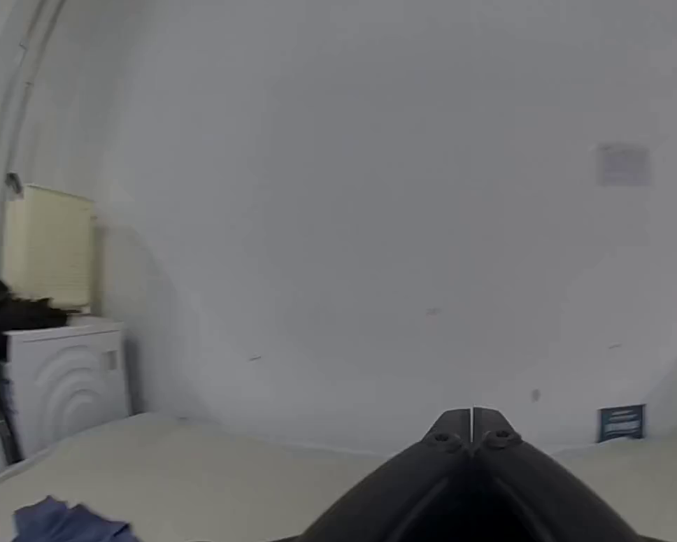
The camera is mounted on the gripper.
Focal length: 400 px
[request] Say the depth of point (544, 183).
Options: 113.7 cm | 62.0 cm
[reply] 113.7 cm
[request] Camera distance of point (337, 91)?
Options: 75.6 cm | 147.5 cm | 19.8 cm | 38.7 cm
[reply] 147.5 cm
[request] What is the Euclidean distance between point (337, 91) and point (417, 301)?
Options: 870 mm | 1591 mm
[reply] 870 mm
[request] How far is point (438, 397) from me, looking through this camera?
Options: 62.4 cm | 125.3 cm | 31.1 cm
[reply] 125.3 cm
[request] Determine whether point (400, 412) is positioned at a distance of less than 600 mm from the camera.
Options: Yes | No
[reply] No
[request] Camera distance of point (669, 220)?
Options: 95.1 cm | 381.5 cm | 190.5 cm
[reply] 95.1 cm
